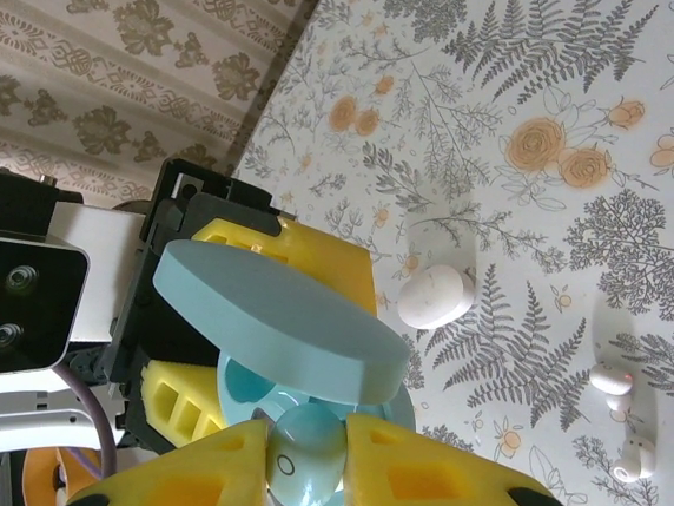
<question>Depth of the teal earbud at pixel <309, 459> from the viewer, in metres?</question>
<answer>Around 0.082 metres.</answer>
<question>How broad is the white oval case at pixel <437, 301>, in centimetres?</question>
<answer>Around 6.1 centimetres.</answer>
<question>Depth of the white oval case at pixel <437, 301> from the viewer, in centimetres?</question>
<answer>Around 34.2 centimetres.</answer>
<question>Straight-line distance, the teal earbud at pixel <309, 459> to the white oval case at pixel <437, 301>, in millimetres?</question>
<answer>Around 278 millimetres.</answer>
